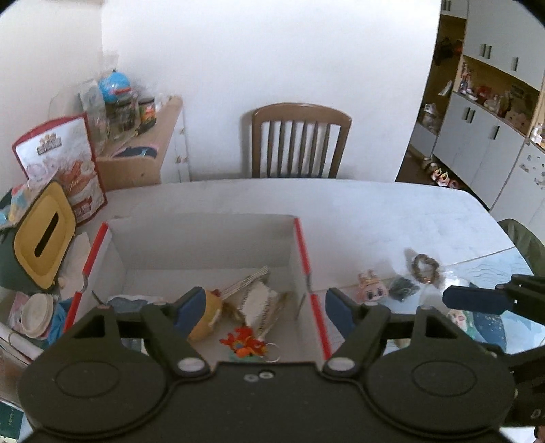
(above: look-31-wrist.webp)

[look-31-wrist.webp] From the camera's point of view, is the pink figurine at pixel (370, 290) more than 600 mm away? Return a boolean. false
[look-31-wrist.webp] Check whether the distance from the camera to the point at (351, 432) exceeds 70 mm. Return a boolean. false
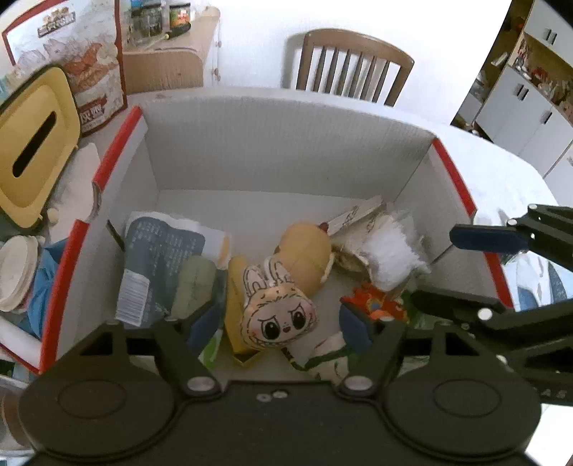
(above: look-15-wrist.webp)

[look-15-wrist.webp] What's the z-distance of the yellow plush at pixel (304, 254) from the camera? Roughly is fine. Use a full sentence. The estimated depth of the yellow plush at pixel (304, 254) from the camera is 187 mm.
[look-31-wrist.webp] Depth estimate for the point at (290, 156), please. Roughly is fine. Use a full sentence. In camera coordinates, the point at (290, 156) has a depth of 1124 mm.
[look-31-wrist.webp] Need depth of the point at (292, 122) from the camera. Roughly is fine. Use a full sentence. The scene depth at the point at (292, 122) is 1022 mm.
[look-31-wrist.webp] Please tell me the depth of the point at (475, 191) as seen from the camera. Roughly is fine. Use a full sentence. The range from the camera to the point at (475, 191) is 1717 mm.
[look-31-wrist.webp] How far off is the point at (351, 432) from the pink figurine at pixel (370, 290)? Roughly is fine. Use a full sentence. The 3D distance between the pink figurine at pixel (370, 290) and the point at (351, 432) comes to 336 mm.
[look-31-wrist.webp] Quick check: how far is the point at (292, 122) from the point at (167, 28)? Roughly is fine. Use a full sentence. Measured in 3D, the distance from the point at (292, 122) to the point at (167, 28) is 680 mm.
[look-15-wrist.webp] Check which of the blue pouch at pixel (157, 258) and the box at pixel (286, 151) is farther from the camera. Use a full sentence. In terms of distance to the camera, between the blue pouch at pixel (157, 258) and the box at pixel (286, 151) the larger belongs to the box.
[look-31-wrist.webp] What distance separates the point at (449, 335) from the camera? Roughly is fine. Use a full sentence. Measured from the camera, the point at (449, 335) is 68 mm away.
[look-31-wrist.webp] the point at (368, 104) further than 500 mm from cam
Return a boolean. true
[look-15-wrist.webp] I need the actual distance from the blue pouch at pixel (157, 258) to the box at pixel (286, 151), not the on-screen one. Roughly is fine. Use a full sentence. In the real scene, the blue pouch at pixel (157, 258) and the box at pixel (286, 151) are separated by 142 mm, point to point.
